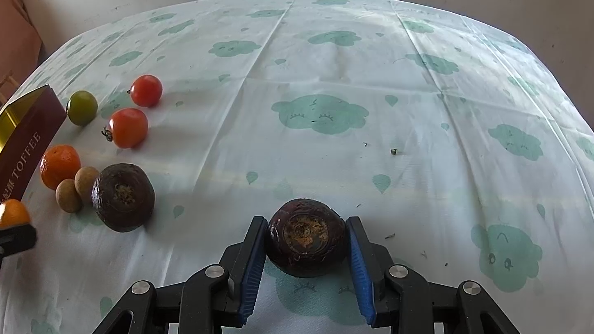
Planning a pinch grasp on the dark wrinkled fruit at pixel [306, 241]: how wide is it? roughly 36mm
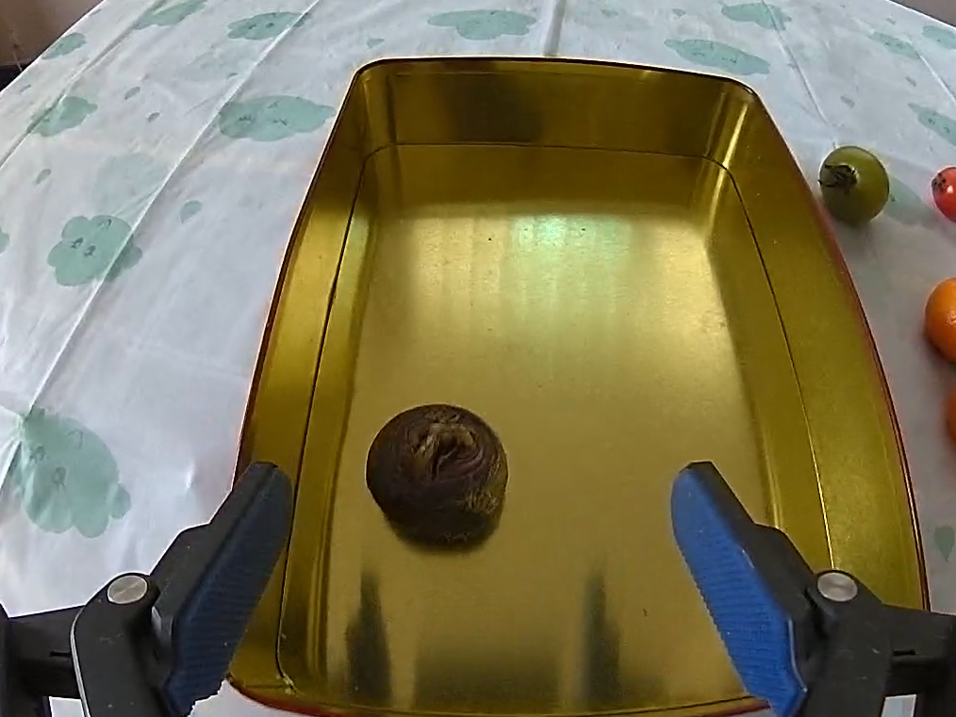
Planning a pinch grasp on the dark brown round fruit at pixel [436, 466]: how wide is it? roughly 39mm
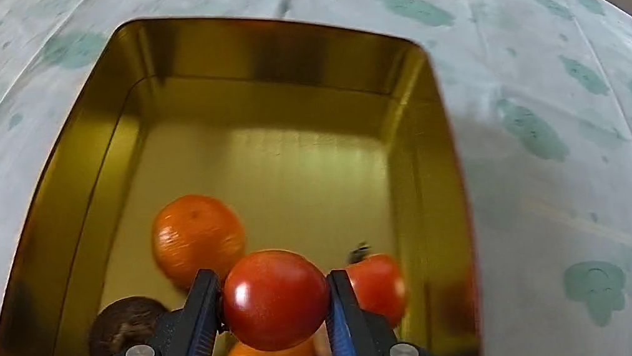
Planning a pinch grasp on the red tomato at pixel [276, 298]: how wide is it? roughly 30mm
